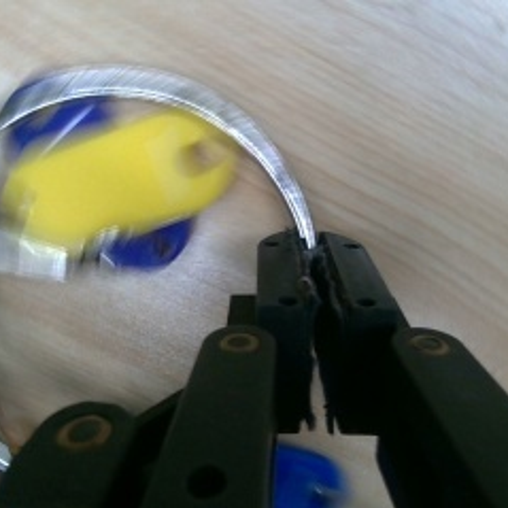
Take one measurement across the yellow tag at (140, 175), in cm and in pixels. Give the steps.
Physical size ≈ 4.6 cm
Edge pixels: (16, 216), (234, 145)
Size in the image = √((234 - 16)² + (216 - 145)²) = 229 px
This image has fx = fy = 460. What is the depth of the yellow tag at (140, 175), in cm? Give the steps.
Distance = focal length × physical size / size in the image = 460 × 4.6 / 229 = 9.2 cm
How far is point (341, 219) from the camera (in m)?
0.107
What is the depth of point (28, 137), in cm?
8.5
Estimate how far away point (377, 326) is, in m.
0.074
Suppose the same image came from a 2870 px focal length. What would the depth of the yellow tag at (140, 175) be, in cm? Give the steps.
Distance = focal length × physical size / size in the image = 2870 × 4.6 / 229 = 57.7 cm
